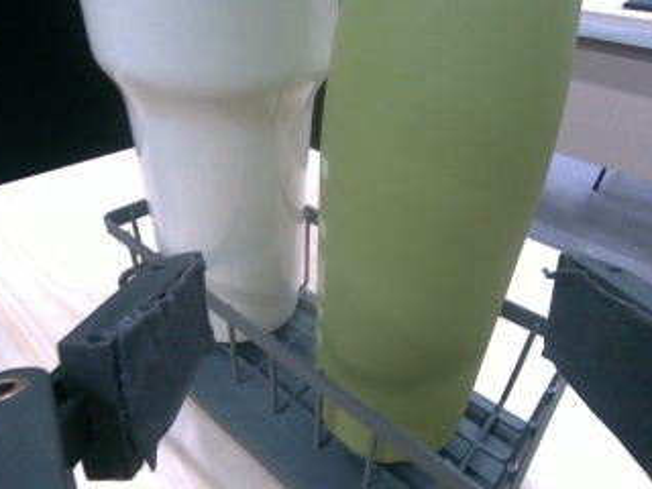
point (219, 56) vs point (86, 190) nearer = point (219, 56)
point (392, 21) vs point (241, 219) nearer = point (392, 21)
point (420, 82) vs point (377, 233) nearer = point (420, 82)
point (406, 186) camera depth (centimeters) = 11
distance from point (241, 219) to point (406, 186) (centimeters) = 10
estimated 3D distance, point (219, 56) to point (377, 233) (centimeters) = 8
